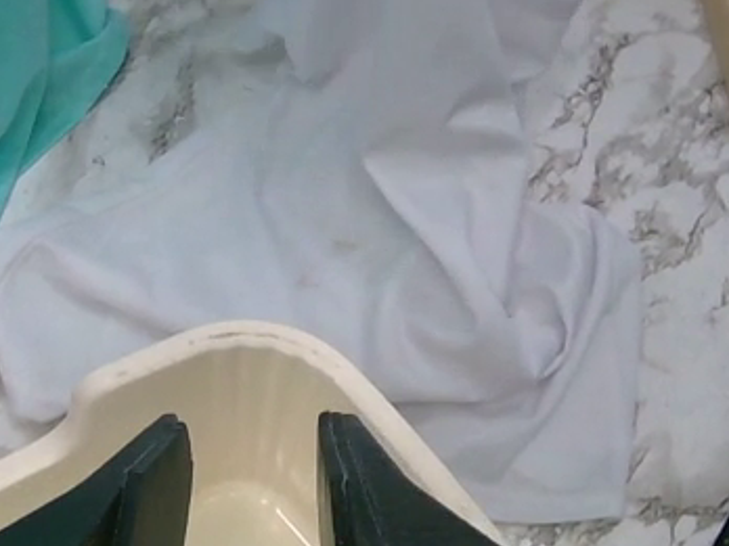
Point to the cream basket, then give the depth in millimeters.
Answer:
(223, 352), 257 millimeters

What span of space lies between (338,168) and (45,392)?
203 mm

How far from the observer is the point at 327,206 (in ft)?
1.521

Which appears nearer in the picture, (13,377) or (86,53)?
(13,377)

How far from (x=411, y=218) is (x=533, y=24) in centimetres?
12.8

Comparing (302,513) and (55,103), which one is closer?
(302,513)

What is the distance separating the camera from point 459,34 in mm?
385

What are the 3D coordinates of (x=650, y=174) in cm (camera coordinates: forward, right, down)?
(54.9, 18.2, -6.2)

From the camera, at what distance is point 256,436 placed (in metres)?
0.335

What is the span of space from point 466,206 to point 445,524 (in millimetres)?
352

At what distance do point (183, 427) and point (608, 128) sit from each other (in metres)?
0.480

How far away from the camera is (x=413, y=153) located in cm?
42.4

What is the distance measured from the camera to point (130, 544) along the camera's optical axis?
8.7cm

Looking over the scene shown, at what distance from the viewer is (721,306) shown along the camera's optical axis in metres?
0.515

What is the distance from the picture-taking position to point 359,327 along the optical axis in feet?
1.492

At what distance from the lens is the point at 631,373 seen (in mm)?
484

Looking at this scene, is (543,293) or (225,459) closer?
(225,459)

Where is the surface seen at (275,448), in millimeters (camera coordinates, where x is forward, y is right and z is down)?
(347, -38, 76)
